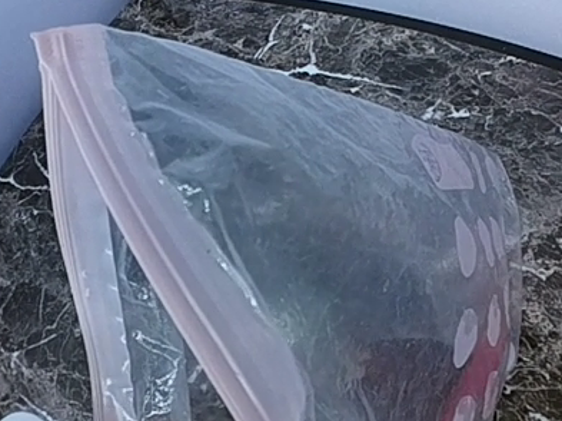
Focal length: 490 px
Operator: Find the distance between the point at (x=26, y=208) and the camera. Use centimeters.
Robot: That's 53.4 cm.
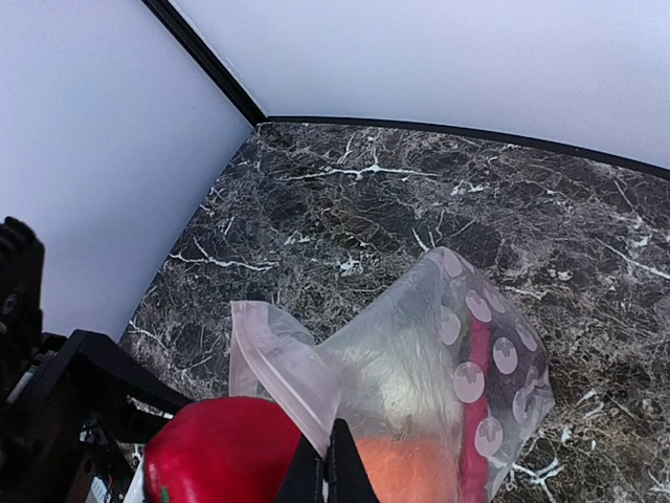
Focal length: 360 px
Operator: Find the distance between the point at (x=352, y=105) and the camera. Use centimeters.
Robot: That's 60.6 cm.
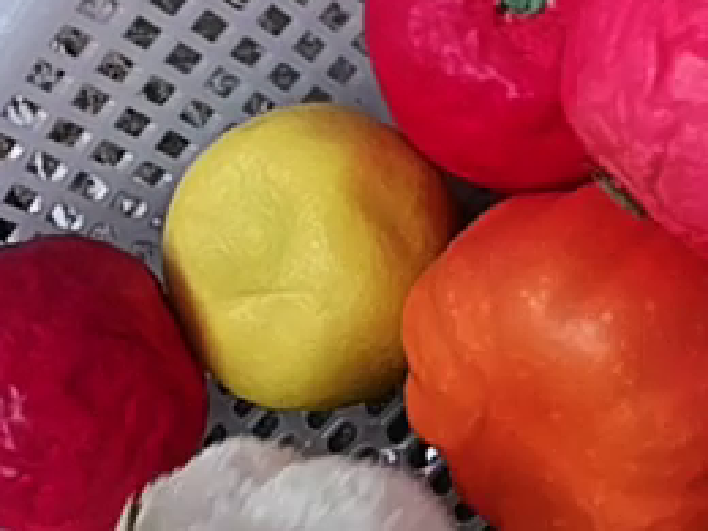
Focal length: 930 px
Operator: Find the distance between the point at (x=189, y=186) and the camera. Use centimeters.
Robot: That's 22.0 cm.
